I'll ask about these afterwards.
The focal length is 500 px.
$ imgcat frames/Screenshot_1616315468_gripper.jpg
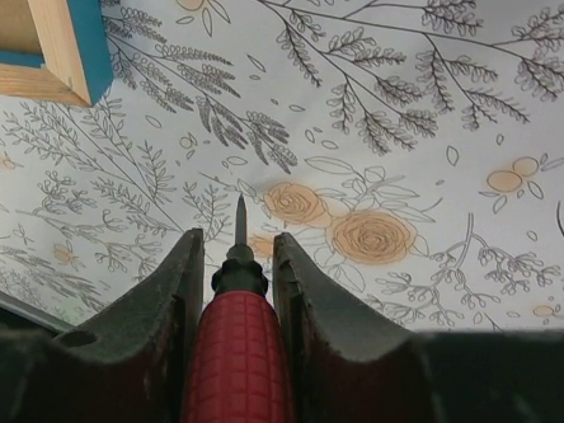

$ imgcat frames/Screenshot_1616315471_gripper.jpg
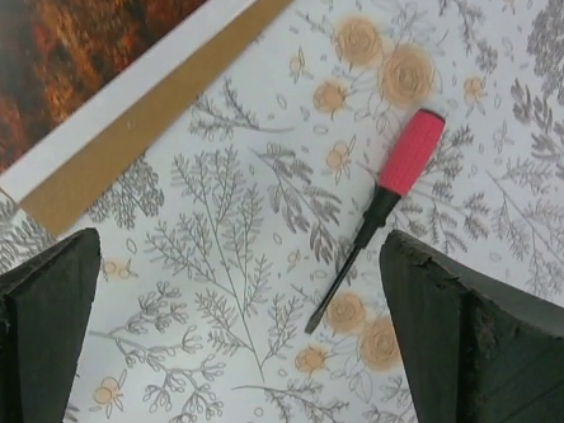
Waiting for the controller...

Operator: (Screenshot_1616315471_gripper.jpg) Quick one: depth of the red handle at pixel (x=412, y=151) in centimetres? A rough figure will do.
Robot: Estimated at 31 cm.
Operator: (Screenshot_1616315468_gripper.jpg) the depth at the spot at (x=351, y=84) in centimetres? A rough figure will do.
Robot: The depth is 18 cm.
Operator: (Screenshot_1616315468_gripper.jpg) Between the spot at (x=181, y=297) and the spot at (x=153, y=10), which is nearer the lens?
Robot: I'd say the spot at (x=181, y=297).
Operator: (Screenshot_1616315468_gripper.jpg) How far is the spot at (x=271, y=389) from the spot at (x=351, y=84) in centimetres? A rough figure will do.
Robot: About 12 cm apart.
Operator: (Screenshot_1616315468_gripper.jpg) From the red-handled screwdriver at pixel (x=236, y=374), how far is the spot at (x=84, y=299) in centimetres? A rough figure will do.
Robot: About 28 cm.
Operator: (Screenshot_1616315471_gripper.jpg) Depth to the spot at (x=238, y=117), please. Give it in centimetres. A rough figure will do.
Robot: About 29 cm from the camera.
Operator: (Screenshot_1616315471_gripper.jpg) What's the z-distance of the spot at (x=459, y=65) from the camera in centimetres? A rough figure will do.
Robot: The camera is 33 cm from the spot at (x=459, y=65).
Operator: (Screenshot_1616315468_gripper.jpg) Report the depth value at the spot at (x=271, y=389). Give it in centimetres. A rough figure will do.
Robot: 9 cm, roughly.
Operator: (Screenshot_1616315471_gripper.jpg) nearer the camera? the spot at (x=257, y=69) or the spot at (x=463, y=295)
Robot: The closer one is the spot at (x=463, y=295).
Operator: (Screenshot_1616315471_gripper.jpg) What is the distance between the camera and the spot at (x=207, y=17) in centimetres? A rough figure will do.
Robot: That's 27 cm.
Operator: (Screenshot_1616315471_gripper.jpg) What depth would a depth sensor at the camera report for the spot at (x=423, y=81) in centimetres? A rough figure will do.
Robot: About 33 cm.
